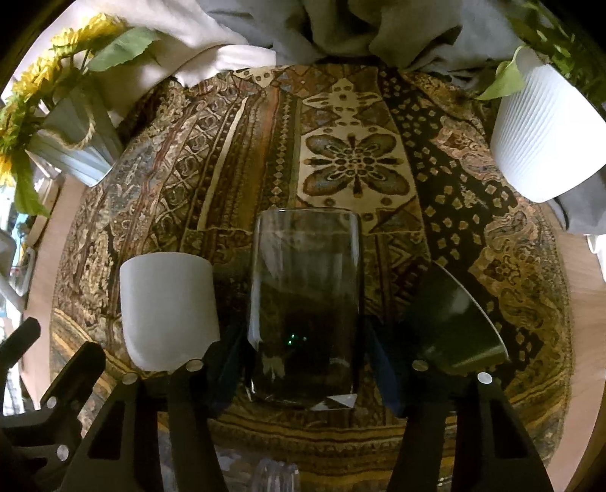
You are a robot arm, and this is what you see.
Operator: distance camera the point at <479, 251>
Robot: It's roughly 16.7 cm from the lens.
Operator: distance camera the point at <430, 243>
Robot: It's roughly 17.0 cm from the lens.
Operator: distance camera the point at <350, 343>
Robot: It's roughly 9.3 cm from the lens.
